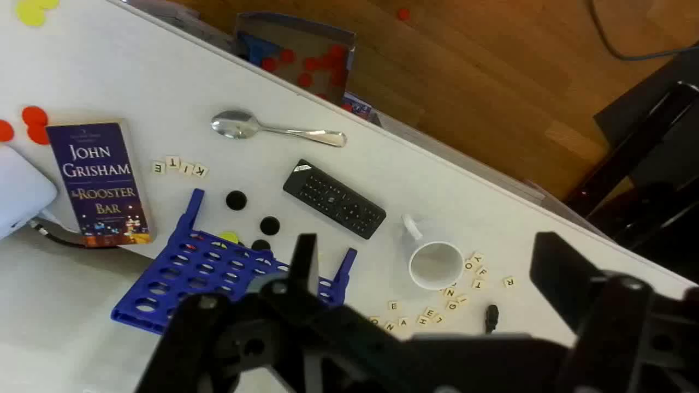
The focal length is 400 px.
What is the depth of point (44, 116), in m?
0.580
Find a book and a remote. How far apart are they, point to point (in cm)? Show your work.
Book: pixel (88, 145), depth ≈ 57.0 cm
Remote: pixel (312, 186), depth ≈ 61.3 cm
Offset in the image plane ≈ 31.8 cm
Depth offset = 61.3 - 57.0 = 4.3 cm
Distance = √(offset in the image plane² + depth offset²) = √(31.8² + 4.3²) = 32.1 cm
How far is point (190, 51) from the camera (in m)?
0.555
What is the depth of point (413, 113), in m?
1.432
